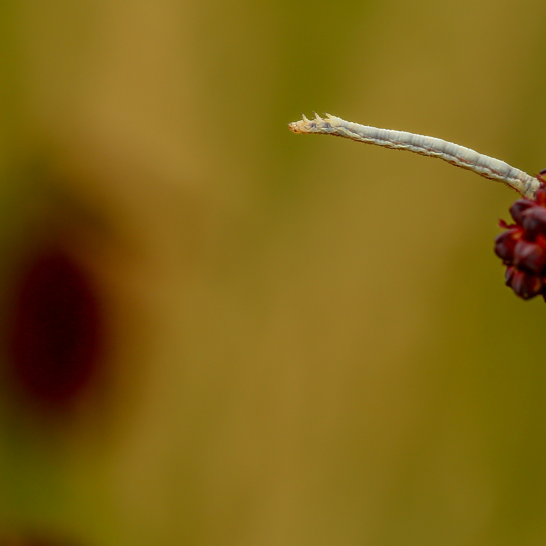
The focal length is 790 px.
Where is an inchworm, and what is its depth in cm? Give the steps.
Pixel: (421, 148)
Opposite edges: (289, 124), (540, 183)
Size in the image = √((540 - 289)² + (183 - 124)²) = 258 px
Real size ≈ 1.7 cm
Distance = focal length · real size / size in the image = 790 · 1.7 / 258 = 5.2 cm
